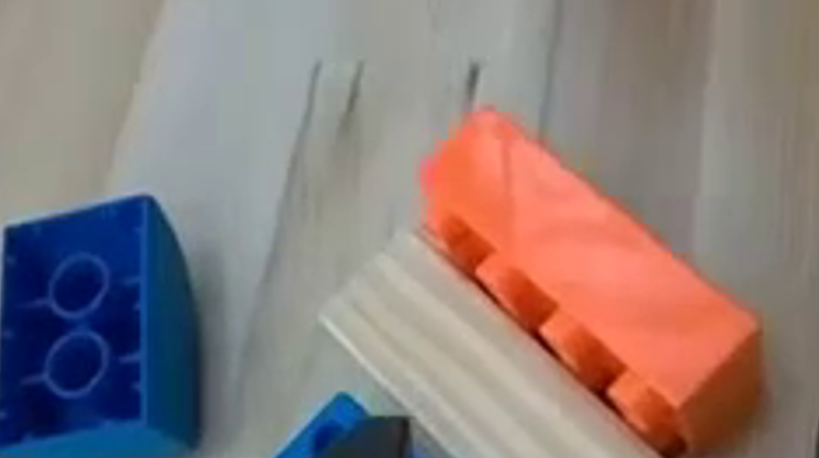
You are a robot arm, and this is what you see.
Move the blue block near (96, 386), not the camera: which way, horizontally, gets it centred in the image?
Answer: Right.
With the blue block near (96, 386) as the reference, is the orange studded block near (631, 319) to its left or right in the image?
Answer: Right.
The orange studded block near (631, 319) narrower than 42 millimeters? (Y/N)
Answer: Y.
